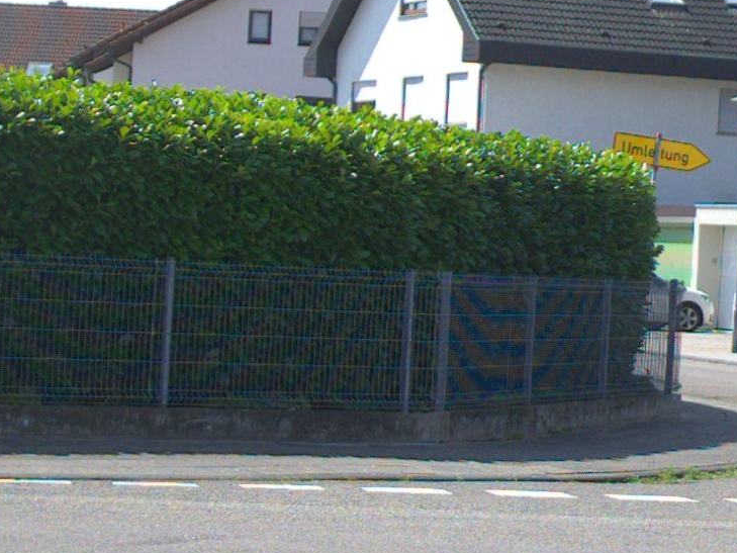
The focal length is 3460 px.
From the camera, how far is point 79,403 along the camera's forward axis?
2419cm

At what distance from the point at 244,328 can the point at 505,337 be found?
3.05m

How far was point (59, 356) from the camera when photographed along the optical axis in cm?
2432

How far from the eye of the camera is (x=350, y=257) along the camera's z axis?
25.8 m

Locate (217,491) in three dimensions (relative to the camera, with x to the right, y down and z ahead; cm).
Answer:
(-86, 121, 1968)

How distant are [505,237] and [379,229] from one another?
75.3 inches

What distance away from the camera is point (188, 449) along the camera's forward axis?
23353mm

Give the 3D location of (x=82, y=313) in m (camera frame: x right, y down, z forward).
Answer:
(-2.01, 0.26, 24.42)

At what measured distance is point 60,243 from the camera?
24.3 metres

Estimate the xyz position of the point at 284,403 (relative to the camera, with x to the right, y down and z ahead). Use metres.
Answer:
(-0.61, 0.92, 25.28)

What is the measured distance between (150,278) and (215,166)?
95 centimetres

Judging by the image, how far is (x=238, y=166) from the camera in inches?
988

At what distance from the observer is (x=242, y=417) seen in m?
24.9

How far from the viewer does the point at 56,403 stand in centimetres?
2406

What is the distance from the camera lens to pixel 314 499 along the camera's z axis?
19258mm

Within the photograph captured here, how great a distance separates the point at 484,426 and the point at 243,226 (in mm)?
2645
